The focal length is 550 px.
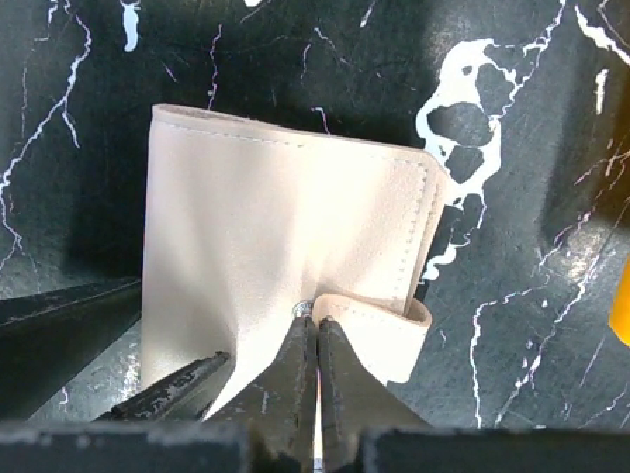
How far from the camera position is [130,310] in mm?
166

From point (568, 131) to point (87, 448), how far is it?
0.14m

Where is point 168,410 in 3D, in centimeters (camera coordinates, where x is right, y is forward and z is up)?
(-3.5, 13.1, -4.2)

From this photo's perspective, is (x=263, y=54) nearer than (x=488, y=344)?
Yes

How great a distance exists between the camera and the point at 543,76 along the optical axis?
14.0 centimetres

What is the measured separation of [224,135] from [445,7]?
0.205 feet

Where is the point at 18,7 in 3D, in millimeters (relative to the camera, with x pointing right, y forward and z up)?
(-76, 144, 58)

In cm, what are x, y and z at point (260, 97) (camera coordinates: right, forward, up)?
(-1.4, 14.8, 3.7)

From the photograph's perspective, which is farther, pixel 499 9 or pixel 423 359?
pixel 423 359

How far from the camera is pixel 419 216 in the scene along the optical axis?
14.2 centimetres

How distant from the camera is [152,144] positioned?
0.472ft

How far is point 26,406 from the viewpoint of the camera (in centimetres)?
15.0

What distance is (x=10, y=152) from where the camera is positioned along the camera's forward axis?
0.527 feet

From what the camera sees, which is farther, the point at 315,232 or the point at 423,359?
the point at 423,359

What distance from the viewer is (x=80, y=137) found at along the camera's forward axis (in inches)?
6.18

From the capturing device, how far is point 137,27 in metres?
0.14

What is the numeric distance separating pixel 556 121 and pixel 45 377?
0.15m

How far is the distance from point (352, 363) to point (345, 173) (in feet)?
0.17

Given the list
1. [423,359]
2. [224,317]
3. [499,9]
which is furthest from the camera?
[423,359]

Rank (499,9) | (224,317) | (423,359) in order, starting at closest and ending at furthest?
(499,9), (224,317), (423,359)

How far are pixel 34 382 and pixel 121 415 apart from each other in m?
0.04

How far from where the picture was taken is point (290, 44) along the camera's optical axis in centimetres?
14.2
